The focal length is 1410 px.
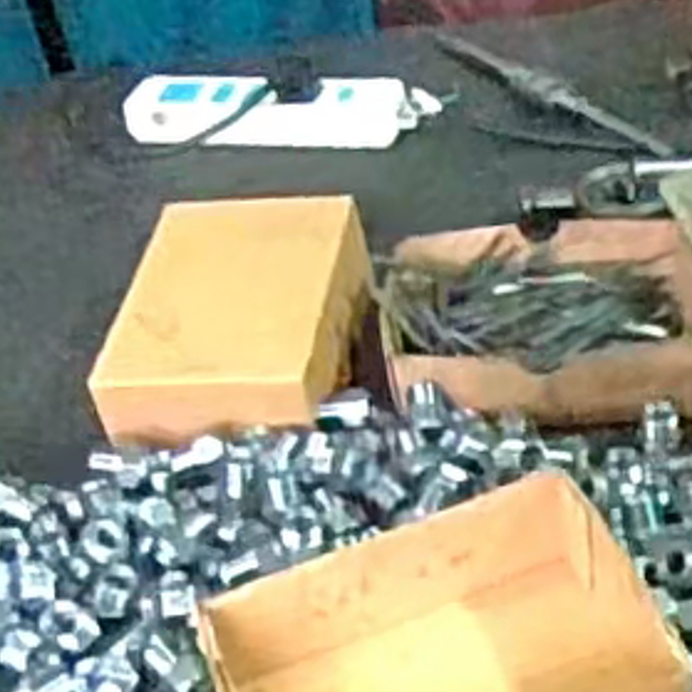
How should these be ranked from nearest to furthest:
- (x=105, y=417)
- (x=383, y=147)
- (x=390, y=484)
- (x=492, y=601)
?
(x=492, y=601) → (x=390, y=484) → (x=105, y=417) → (x=383, y=147)

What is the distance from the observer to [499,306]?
0.784 m

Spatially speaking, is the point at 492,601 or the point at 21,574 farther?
the point at 21,574

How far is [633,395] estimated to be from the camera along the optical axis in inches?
28.47

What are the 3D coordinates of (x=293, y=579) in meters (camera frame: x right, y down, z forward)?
(-0.020, 0.089, 0.542)

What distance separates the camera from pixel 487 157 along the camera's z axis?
98.5 centimetres

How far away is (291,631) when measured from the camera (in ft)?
1.780

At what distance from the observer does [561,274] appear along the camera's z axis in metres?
0.804

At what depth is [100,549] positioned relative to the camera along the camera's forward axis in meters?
0.690

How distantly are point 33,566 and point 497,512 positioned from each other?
0.797 ft

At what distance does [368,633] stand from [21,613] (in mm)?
187

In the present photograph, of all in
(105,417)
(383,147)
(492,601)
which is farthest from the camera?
(383,147)

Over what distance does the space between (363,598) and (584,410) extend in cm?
21.8

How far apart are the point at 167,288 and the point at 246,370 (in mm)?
88

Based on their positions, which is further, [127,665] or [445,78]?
[445,78]

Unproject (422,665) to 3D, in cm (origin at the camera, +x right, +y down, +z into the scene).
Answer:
(3.1, 12.9, 56.4)

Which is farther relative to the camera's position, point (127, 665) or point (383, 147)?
point (383, 147)

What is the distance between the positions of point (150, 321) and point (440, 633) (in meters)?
0.283

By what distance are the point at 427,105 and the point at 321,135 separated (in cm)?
8.1

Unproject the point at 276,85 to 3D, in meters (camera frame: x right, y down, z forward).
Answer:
(-0.049, -0.187, 1.023)

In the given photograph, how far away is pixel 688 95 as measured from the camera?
99.3 centimetres

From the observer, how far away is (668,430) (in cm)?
70.2

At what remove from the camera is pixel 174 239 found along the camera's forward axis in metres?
0.831
